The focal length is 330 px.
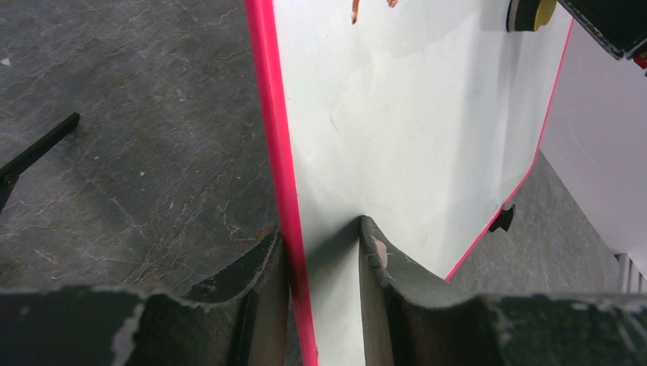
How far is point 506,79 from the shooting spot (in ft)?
0.785

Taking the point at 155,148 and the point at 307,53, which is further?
the point at 155,148

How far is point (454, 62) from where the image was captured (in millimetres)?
172

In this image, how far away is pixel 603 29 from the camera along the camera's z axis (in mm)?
168

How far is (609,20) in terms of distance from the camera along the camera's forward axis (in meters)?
0.166

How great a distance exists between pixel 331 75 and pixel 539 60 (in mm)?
268

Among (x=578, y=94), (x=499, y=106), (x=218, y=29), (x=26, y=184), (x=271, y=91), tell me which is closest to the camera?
(x=271, y=91)

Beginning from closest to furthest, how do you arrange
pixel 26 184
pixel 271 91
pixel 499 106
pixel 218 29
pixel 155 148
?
pixel 271 91, pixel 26 184, pixel 155 148, pixel 499 106, pixel 218 29

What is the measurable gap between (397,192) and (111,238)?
164 mm

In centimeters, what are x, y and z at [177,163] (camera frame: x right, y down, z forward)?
(-10.3, -1.4, 22.3)

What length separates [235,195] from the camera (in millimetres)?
237

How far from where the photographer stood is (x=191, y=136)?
235 millimetres

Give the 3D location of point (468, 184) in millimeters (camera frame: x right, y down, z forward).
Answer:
(101, 0, 238)

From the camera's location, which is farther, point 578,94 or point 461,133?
point 578,94

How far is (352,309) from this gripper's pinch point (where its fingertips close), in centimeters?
4.6

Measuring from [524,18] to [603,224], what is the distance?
1.748 ft

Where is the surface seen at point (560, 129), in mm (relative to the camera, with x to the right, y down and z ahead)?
(384, -91, 541)

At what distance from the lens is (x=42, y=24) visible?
20.8 cm

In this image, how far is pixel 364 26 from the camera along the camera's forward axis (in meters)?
0.115

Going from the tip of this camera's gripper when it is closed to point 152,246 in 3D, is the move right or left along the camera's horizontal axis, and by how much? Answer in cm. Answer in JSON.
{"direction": "left", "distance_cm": 10.5}

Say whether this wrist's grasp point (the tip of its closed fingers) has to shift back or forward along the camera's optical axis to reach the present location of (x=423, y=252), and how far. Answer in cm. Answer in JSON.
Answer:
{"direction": "forward", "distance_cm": 5.6}

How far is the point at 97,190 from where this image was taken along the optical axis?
19.3cm

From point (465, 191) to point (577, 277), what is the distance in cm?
35.9

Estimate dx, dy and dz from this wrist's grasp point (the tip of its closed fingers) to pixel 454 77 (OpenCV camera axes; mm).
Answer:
(69, -76, 27)

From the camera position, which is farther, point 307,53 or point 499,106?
point 499,106

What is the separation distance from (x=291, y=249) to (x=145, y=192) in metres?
0.139

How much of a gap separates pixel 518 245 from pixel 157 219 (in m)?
0.401
